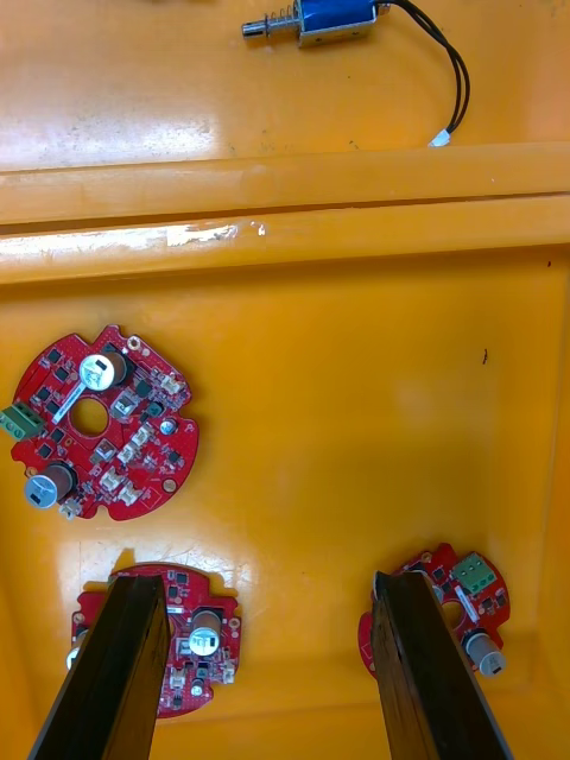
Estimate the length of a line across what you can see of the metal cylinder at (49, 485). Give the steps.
True span ≈ 1.5 cm
Edges: (41, 473), (59, 501)
Apparent span = √((59 − 41)² + (501 − 473)²) = 33 px
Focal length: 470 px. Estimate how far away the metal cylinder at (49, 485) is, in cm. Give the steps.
Depth = focal length × true span ÷ apparent span = 470 × 1.5 ÷ 33 = 21.4 cm
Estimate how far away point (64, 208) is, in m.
0.143
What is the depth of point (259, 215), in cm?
14.7
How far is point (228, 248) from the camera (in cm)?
14.8
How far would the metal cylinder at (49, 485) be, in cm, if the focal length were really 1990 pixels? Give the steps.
Depth = focal length × true span ÷ apparent span = 1990 × 1.5 ÷ 33 = 90.5 cm
